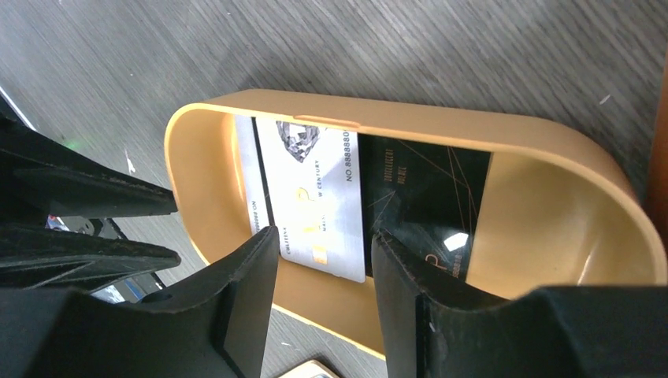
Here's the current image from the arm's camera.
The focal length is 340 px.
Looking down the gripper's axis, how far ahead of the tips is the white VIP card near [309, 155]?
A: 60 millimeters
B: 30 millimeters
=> B
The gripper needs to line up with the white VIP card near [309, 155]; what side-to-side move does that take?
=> Left by 6 millimeters.
